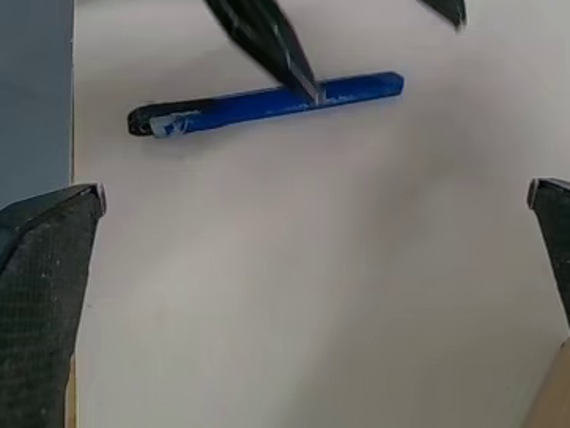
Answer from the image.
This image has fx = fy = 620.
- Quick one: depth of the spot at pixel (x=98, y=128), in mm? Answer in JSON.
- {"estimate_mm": 268}
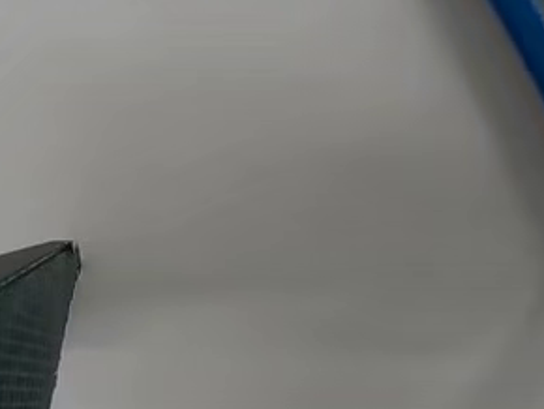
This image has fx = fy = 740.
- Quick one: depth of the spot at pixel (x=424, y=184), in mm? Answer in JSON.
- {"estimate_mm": 103}
